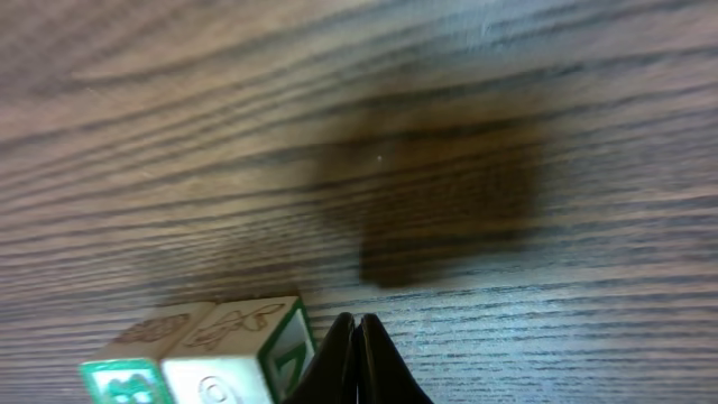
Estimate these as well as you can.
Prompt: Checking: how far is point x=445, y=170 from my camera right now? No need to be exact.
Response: 9 cm

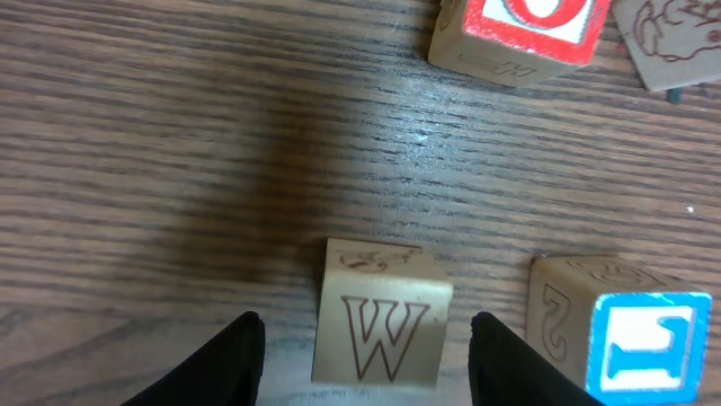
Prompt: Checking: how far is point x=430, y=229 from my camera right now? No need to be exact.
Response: 11 cm

